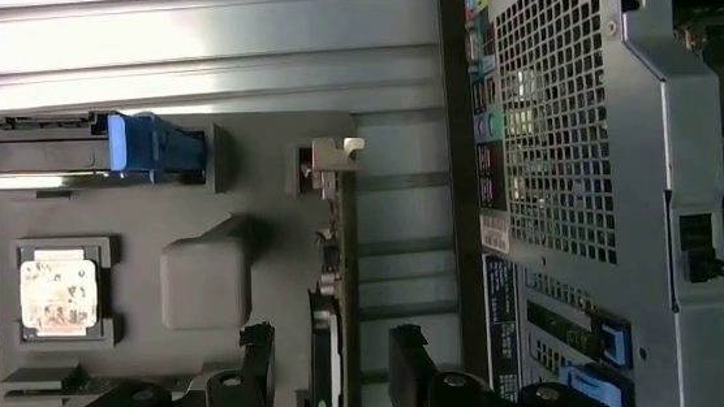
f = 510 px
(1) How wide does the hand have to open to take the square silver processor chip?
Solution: ~0.044 m
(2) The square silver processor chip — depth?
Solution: ~0.290 m
